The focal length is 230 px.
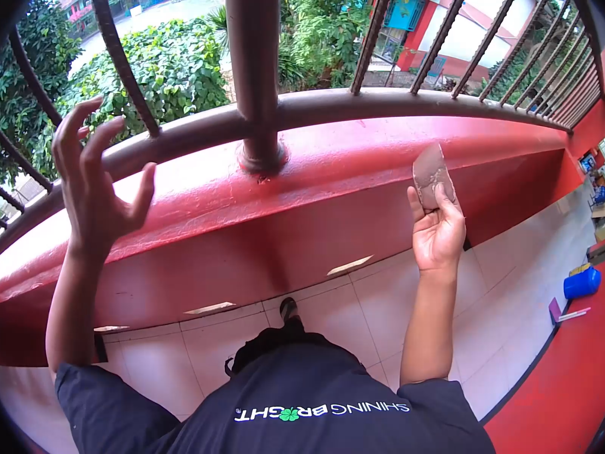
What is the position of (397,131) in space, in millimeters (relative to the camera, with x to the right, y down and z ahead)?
(164, -165, 355)

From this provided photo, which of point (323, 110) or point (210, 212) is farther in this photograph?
point (210, 212)

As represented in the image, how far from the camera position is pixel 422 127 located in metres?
0.375

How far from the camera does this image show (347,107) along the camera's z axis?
0.833 feet

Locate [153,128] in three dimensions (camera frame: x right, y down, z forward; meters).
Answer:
(-0.160, -0.104, 0.194)

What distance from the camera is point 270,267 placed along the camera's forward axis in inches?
49.89

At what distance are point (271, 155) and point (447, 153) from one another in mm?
323

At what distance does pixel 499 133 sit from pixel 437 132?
11.24 inches

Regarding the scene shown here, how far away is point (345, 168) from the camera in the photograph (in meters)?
0.316

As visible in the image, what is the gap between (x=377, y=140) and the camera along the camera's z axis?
0.342 m

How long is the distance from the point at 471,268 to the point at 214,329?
80.72 inches

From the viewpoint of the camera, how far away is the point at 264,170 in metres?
0.293

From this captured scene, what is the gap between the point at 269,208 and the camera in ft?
0.930

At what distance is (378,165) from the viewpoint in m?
0.324

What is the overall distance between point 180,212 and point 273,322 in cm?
123.5

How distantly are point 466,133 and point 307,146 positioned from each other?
373 millimetres

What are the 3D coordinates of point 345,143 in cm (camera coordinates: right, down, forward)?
(6.4, -12.6, 33.3)

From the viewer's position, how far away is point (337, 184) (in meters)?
0.306

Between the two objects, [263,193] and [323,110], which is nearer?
[323,110]

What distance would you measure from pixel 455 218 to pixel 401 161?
130 mm
